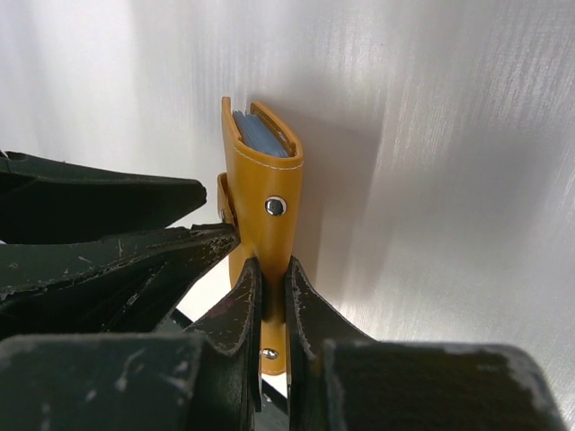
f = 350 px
What is the depth value of pixel <39, 21> in centimeters? A rough figure will do.
=> 29 centimetres
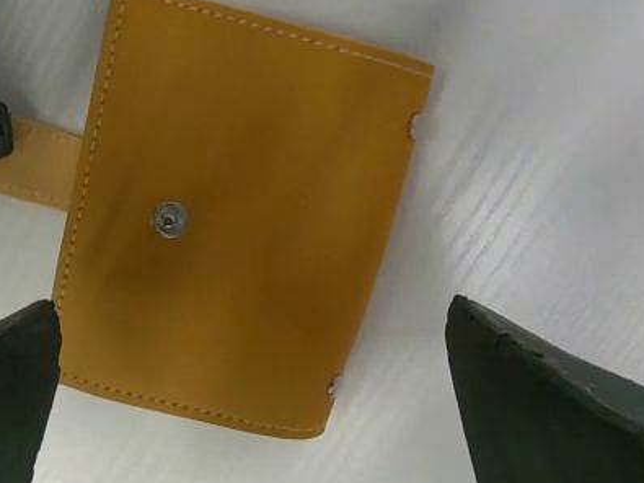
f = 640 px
What is the depth value of pixel <176, 188> in centimeters? A rough figure will do.
=> 16 centimetres
